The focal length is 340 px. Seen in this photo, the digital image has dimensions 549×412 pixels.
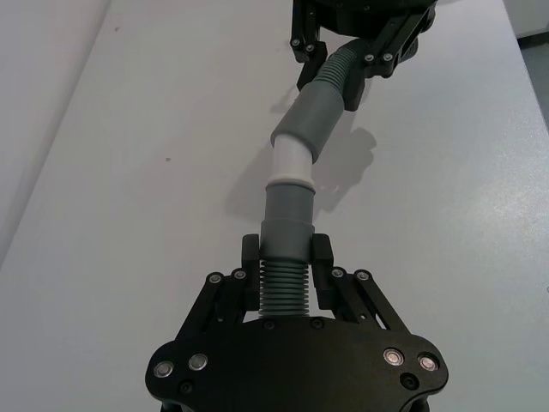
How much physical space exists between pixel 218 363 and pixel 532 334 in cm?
21.9

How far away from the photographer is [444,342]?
0.726 feet

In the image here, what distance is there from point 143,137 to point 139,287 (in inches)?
7.01

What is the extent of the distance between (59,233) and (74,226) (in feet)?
0.049

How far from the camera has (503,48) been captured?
0.366m

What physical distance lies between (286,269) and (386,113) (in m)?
0.242

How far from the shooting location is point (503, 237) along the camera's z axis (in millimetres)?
256

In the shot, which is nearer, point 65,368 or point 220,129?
point 65,368

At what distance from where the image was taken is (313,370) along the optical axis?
9.9 cm

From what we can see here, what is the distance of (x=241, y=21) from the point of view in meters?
0.493

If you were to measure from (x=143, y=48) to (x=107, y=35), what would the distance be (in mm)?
87

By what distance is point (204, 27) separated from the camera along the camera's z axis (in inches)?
19.55

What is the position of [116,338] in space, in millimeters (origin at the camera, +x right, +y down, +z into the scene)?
(-119, 99, 253)

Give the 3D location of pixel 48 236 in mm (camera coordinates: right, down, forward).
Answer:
(-213, 28, 316)

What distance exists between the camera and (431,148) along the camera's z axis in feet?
1.009

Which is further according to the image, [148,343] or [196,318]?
[148,343]

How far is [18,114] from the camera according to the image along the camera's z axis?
421 millimetres

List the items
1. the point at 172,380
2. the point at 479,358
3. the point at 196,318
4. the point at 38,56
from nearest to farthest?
1. the point at 172,380
2. the point at 196,318
3. the point at 479,358
4. the point at 38,56

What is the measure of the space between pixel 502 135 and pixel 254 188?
0.760 ft

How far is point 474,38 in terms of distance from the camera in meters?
0.383

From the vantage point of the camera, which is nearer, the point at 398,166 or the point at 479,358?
the point at 479,358

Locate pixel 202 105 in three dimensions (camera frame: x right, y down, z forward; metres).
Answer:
(-0.083, -0.119, 0.394)

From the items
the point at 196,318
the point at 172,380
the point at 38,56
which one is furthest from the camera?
the point at 38,56
